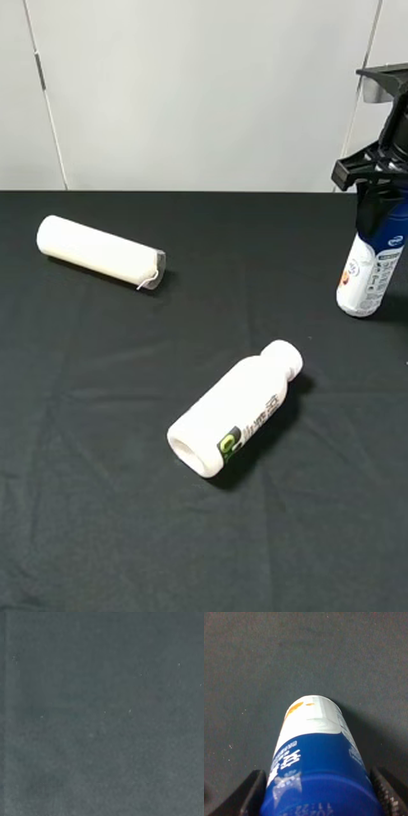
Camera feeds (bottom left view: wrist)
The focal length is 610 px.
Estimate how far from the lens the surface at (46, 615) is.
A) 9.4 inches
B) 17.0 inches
B) 17.0 inches
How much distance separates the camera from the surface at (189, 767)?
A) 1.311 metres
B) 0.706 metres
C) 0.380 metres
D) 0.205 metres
C) 0.380 metres
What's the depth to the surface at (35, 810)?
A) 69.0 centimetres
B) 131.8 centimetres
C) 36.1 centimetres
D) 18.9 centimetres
C) 36.1 centimetres
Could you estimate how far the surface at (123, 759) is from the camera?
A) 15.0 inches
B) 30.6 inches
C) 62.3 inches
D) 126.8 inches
A) 15.0 inches
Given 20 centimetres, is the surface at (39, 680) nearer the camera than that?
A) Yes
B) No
B) No
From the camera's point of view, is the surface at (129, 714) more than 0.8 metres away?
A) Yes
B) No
B) No
